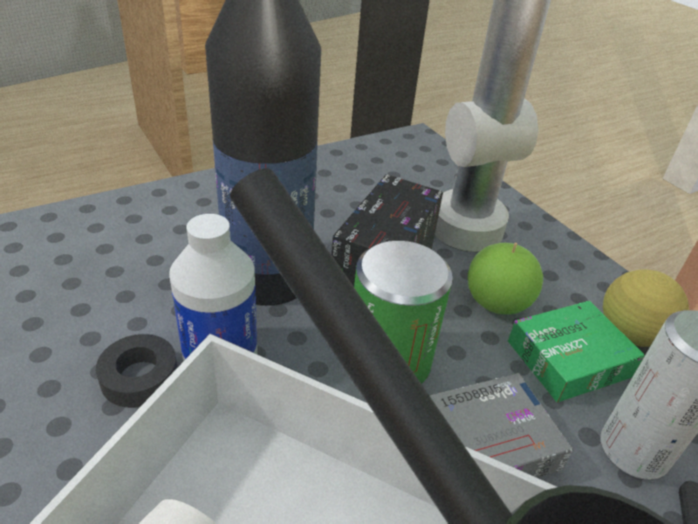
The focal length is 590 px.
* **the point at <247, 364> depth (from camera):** 42.2cm
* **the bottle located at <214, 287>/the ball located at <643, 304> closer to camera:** the bottle
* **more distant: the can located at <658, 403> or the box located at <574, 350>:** the box
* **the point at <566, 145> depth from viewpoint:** 255.4cm
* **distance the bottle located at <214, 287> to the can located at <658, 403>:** 31.9cm
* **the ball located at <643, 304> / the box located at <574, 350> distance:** 7.5cm
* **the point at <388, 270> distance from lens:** 44.6cm
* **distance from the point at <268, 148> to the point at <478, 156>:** 22.5cm
